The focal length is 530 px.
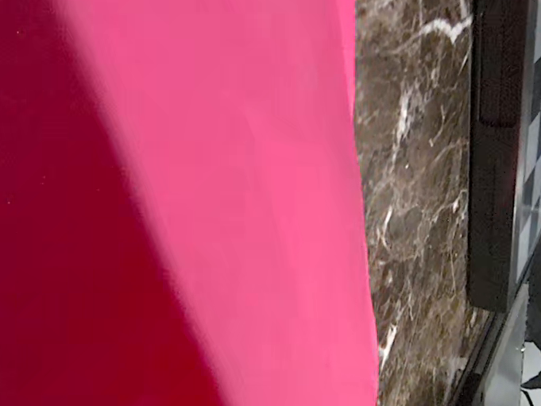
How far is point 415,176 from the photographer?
9.29 inches

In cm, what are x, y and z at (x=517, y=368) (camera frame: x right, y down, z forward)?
(27.4, 17.1, 54.1)

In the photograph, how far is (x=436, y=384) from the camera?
30.3cm

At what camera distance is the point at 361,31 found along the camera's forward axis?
18.0 cm

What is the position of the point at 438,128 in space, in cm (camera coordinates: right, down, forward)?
(8.2, -3.3, 25.3)

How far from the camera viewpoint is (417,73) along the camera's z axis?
0.222 metres

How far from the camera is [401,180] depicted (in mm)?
221

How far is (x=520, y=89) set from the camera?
0.270 metres

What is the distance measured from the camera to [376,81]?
19.2 cm

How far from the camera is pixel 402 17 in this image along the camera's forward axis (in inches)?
8.08

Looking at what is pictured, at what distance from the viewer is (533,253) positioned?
0.360 m
